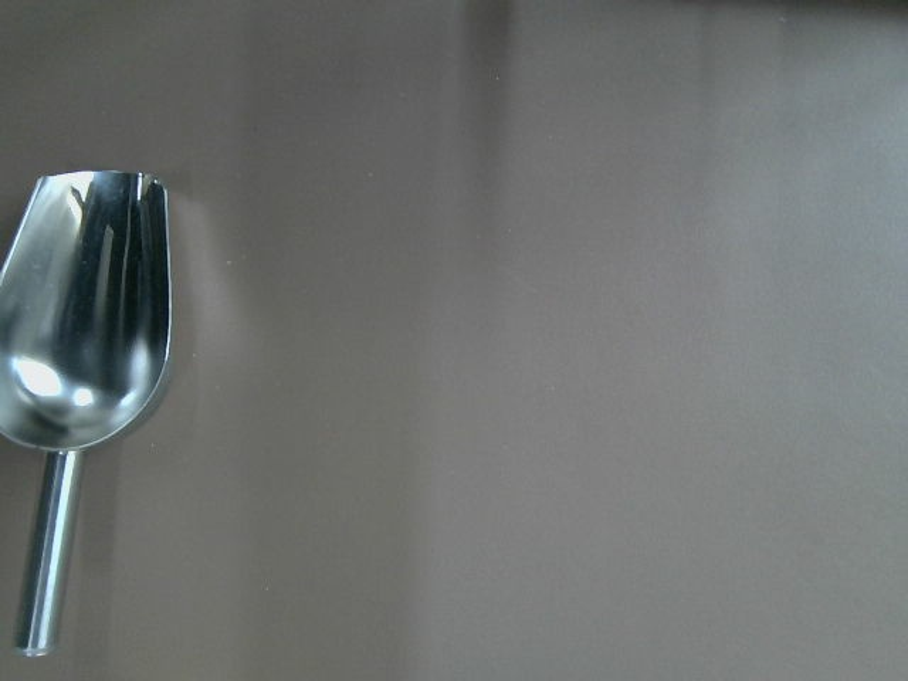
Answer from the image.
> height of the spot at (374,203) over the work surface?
0.0cm
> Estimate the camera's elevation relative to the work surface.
34.3cm
